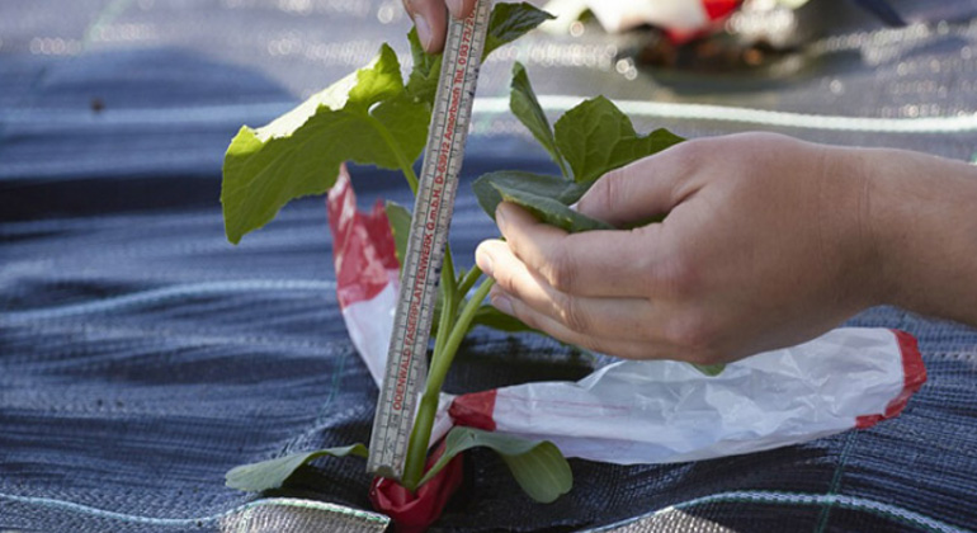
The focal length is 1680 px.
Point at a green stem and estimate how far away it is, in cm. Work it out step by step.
Location: (437, 385)
Opposite edges: (404, 484), (487, 278)
Size in pixels = √((487 - 404)² + (484 - 278)²) = 222 px
Real size ≈ 9.4 cm
Depth = focal length × real size / size in pixels = 1680 × 9.4 / 222 = 71.1 cm
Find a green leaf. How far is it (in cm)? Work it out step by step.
Location: (322, 144)
Opposite edges: (221, 199), (406, 95)
Size in pixels = √((406 - 221)² + (199 - 95)²) = 212 px
Real size ≈ 8.9 cm
Depth = focal length × real size / size in pixels = 1680 × 8.9 / 212 = 70.5 cm
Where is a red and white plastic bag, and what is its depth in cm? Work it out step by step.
Location: (643, 388)
Opposite edges: (344, 317), (897, 414)
Size in pixels = √((897 - 344)² + (414 - 317)²) = 561 px
Real size ≈ 24.5 cm
Depth = focal length × real size / size in pixels = 1680 × 24.5 / 561 = 73.4 cm
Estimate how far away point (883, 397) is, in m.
0.715
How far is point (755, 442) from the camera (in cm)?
71.1
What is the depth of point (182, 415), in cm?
81.0
